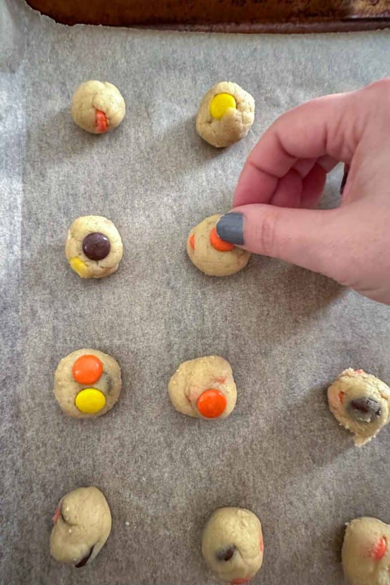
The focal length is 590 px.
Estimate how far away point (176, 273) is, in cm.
30.6
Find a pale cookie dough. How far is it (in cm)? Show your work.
Pixel: (80, 527)
Opposite edges: (68, 563), (93, 487)
Span in pixels = √((93 − 68)² + (563 − 487)²) = 80 px
True span ≈ 3.7 cm
Depth = focal length × true span ÷ span in pixels = 590 × 3.7 ÷ 80 = 27.3 cm
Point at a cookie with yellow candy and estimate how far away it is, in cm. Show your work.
Pixel: (87, 383)
Opposite edges: (68, 415), (105, 353)
Span in pixels = √((105 − 68)² + (415 − 353)²) = 72 px
True span ≈ 3.4 cm
Depth = focal length × true span ÷ span in pixels = 590 × 3.4 ÷ 72 = 27.9 cm
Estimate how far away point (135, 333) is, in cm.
29.8
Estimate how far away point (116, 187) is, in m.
0.314
